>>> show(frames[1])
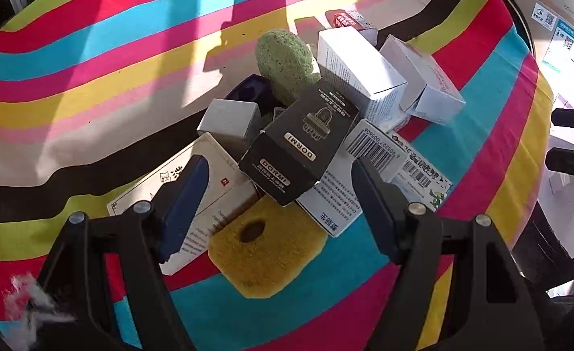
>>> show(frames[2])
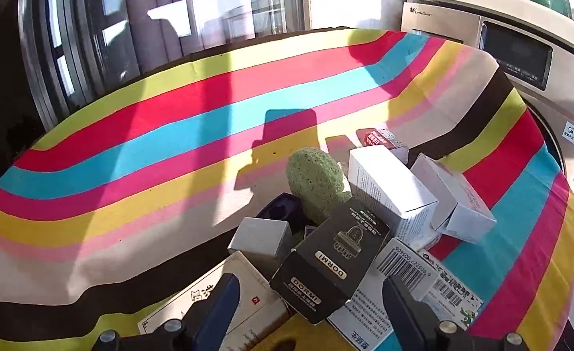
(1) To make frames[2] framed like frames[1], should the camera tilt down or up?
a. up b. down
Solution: b.
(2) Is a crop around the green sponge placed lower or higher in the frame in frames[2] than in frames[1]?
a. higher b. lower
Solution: b.
